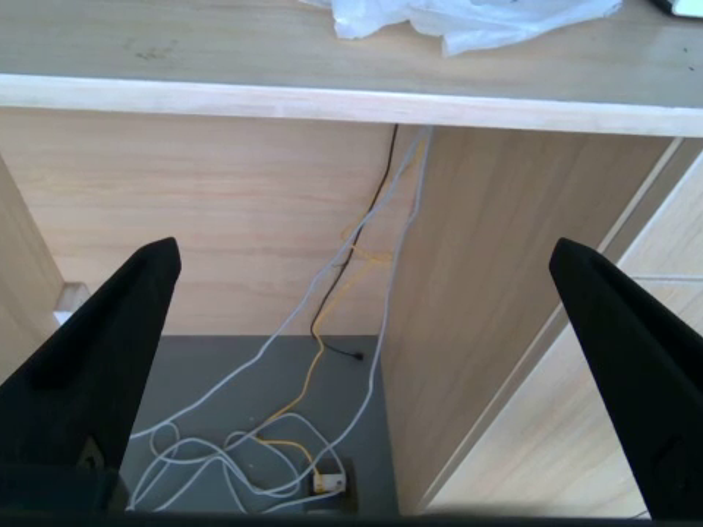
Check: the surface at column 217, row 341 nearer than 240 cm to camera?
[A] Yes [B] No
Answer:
A
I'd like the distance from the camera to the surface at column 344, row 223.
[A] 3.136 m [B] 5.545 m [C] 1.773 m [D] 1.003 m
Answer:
D
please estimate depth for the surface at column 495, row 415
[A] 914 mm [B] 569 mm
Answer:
B
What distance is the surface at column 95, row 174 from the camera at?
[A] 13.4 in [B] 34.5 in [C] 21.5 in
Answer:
B
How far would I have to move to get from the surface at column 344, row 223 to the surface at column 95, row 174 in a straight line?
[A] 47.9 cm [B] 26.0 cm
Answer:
A
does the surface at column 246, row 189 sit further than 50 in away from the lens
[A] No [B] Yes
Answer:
A
